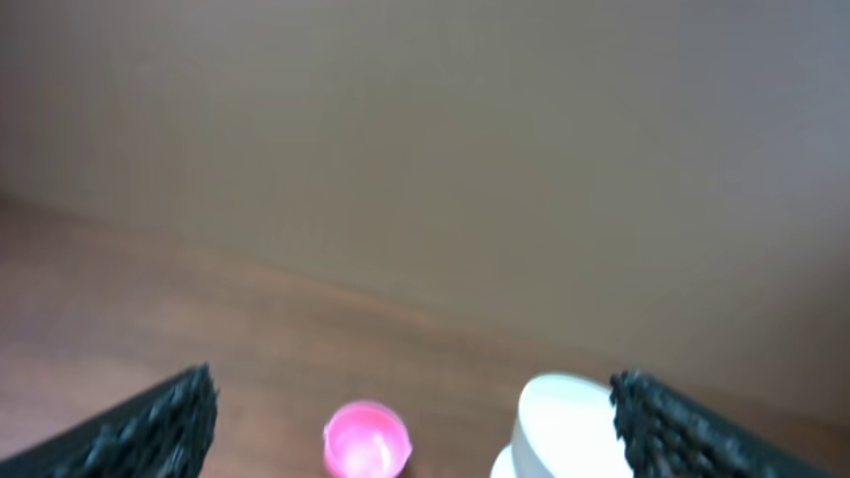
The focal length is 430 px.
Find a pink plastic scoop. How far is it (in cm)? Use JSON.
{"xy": [367, 440], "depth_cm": 39.4}
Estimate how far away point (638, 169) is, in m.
0.626
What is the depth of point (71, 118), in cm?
59.2
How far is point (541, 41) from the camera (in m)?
0.566
